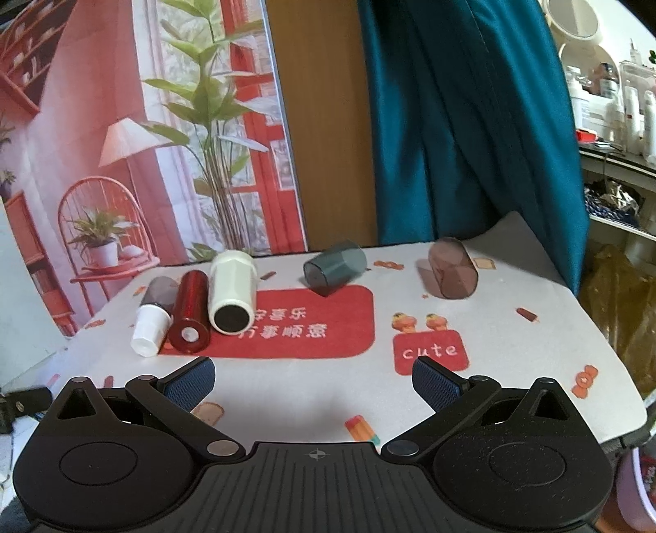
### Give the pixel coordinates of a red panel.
<295, 324>

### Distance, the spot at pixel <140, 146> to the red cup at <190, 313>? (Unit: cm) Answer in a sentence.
The segment joining the spot at pixel <140, 146> and the red cup at <190, 313> has a length of 64.2 cm.

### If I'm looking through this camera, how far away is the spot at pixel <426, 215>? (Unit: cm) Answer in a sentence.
The camera is separated from the spot at pixel <426, 215> by 60.6 cm.

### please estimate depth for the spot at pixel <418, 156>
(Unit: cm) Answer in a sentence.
The distance from the camera to the spot at pixel <418, 156> comes out to 51.7 cm.

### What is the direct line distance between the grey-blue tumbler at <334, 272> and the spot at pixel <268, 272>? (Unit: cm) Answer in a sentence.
The segment joining the grey-blue tumbler at <334, 272> and the spot at pixel <268, 272> has a length of 18.0 cm.

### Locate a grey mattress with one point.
This photo doesn't show any grey mattress.

